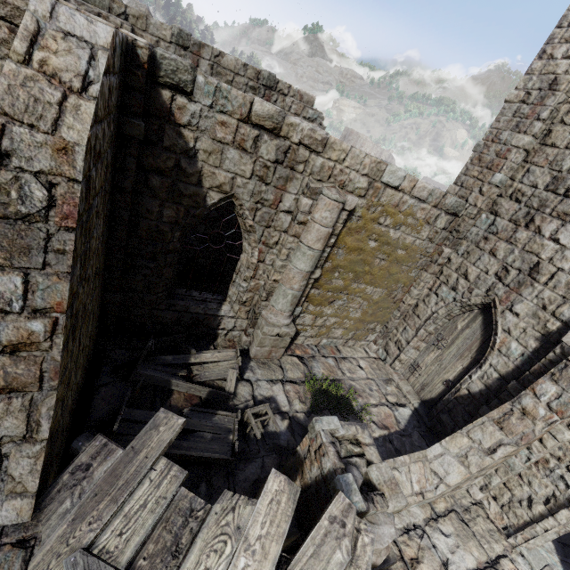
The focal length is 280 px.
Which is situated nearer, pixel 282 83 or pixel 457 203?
pixel 457 203

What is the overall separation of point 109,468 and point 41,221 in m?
3.25

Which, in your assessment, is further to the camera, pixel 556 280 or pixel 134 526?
pixel 556 280

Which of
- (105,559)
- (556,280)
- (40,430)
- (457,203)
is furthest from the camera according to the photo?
(457,203)

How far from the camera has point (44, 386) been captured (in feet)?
11.3

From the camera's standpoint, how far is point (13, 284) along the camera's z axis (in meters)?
2.98

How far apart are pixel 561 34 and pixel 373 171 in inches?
229

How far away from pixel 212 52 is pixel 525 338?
11.0 m

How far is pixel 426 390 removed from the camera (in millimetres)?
9430

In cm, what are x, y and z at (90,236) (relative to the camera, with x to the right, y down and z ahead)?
(-265, -66, 389)

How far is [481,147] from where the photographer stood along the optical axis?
27.5 ft

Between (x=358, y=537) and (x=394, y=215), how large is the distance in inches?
270

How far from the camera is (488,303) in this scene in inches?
314

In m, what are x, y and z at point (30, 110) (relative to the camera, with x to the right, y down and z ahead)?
(-2.40, -1.65, 2.70)

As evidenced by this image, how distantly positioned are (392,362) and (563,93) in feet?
28.6

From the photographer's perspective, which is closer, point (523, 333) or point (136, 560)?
point (136, 560)

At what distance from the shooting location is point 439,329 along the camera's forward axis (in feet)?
30.7

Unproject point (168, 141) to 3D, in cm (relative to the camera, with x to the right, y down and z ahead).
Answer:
(-211, -261, 518)

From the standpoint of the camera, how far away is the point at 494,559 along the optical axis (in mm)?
6184

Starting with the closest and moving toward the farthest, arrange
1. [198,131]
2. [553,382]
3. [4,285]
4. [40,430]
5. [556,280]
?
[4,285], [40,430], [198,131], [553,382], [556,280]

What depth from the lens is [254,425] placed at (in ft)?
19.4

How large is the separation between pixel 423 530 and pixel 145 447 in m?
6.10

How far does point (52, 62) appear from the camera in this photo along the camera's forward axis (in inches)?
114
